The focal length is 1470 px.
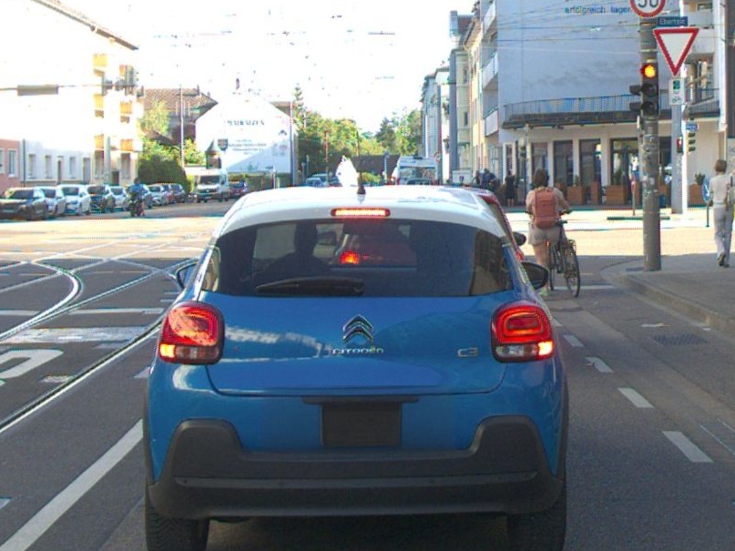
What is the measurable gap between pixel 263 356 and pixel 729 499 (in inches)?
109

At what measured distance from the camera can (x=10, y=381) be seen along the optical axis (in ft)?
37.9

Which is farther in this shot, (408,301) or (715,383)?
(715,383)

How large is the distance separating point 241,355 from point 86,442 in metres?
3.60

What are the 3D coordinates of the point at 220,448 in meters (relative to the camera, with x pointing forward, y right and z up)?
(5.59, -0.54, -0.61)

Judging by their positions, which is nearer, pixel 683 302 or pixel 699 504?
pixel 699 504

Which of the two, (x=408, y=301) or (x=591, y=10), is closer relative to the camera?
(x=408, y=301)

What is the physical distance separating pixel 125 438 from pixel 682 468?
11.1ft

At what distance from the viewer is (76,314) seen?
57.1ft

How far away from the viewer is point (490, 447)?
5.59m

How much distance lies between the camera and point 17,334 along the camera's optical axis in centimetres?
1538

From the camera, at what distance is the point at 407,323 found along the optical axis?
5623 millimetres

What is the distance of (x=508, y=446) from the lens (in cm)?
559

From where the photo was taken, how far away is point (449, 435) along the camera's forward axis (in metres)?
5.56

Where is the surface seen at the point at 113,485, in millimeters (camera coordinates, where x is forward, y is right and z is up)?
(7718, -1277, -1012)

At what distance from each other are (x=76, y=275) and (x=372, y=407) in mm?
19331

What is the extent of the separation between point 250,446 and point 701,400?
5652 millimetres

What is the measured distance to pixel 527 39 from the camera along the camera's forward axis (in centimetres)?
7296

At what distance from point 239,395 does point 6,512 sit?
83.1 inches

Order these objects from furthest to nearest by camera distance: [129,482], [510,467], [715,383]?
[715,383] > [129,482] > [510,467]

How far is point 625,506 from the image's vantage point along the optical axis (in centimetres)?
706

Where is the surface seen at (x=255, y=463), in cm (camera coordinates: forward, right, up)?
(555, -41, -66)

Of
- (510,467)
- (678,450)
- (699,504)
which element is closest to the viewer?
(510,467)
